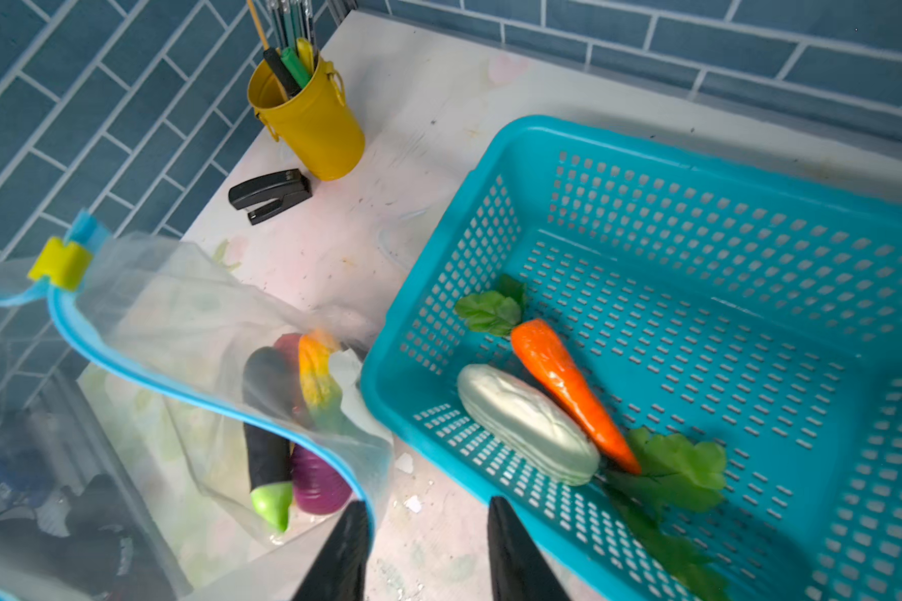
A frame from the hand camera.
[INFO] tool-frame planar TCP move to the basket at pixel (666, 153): Right 7.0 inches, up 3.0 inches
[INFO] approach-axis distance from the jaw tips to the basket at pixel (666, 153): 8.1 inches
